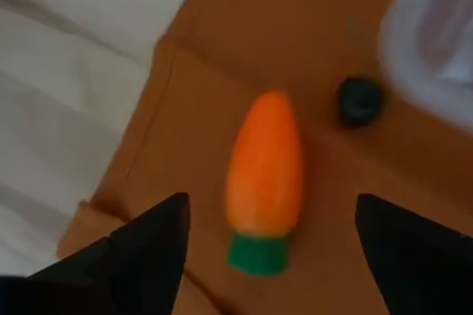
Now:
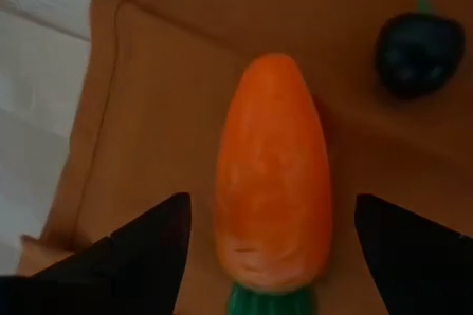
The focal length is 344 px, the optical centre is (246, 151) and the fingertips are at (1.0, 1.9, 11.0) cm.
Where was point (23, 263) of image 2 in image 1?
[74, 223]
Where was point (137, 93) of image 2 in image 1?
[178, 109]
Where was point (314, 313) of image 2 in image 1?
[286, 259]
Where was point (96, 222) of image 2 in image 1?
[135, 196]
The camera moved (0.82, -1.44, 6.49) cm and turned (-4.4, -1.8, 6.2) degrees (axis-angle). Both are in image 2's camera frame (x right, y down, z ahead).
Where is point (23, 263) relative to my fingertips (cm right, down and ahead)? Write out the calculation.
Match in image 1: (74, 223)
Lens distortion: small
Without the rotation = (74, 223) rotated by (4.4, 1.8, -6.2) degrees = (97, 212)
Disparity in x = 97 − 23 = 74 px
Pixels from centre = 97 − 246 = -149 px
Depth = (focal length × move right − pixels from centre × move ahead) / disparity = (344 × 0.82 − (-149) × 6.49) / 74 = (282.08 − (-967.01)) / 74 = 1249.09 / 74 = 16.9 cm
Right of the camera ≈ -11.1 cm
Down from the camera ≈ 5.6 cm
From the fingertips = (right, down, depth) − fingertips = (-11.1, 5.6, 16.9) − (1.0, 1.9, 11.0) = (-12.1, 3.7, 5.9) cm
Between the fingers? no
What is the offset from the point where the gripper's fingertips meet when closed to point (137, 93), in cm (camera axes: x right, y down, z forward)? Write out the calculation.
Match in image 1: (178, 109)
Lens distortion: small
Without the rotation = (178, 109) rotated by (4.4, 1.8, -6.2) degrees = (183, 89)
Disparity in x = 183 − 137 = 46 px
Pixels from centre = 183 − 246 = -63 px
Depth = (focal length × move right − pixels from centre × move ahead) / disparity = (344 × 0.82 − (-63) × 6.49) / 46 = (282.08 − (-408.87)) / 46 = 690.95 / 46 = 15.0 cm
Right of the camera = (x − centre x) × depth / focal length = (137 − 246) × 15.0 / 344 = -4.8 cm
Down from the camera = (y − centre y) × depth / focal length = (93 − 151) × 15.0 / 344 = -2.5 cm
From the fingertips = (right, down, depth) − fingertips = (-4.8, -2.5, 15.0) − (1.0, 1.9, 11.0) = (-5.8, -4.4, 4.0) cm
Between the fingers? no
